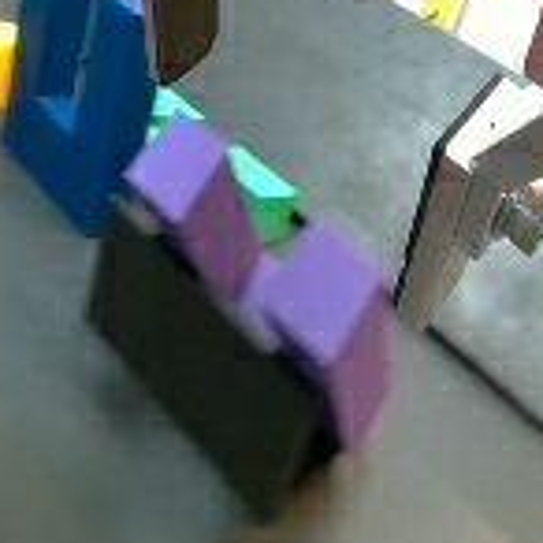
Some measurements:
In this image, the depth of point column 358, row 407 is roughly 23.9 centimeters.
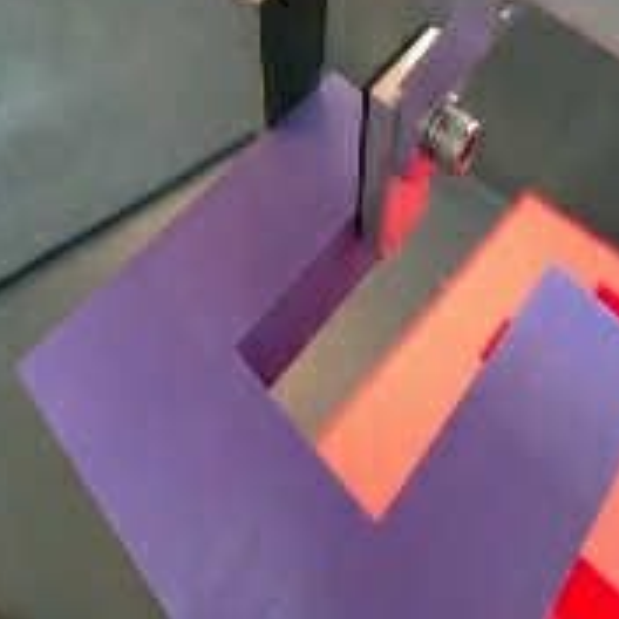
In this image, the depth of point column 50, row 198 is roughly 36.4 centimeters.
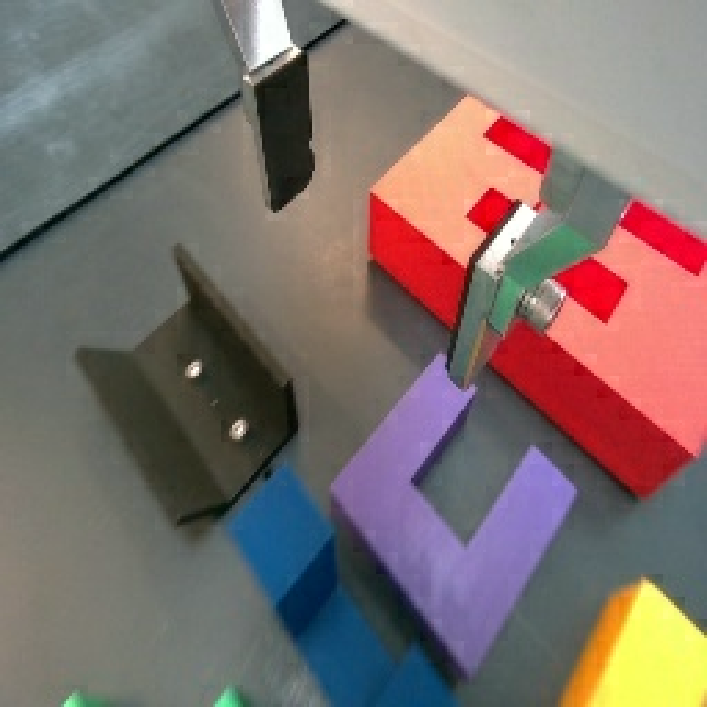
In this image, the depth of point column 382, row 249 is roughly 33.5 centimeters.
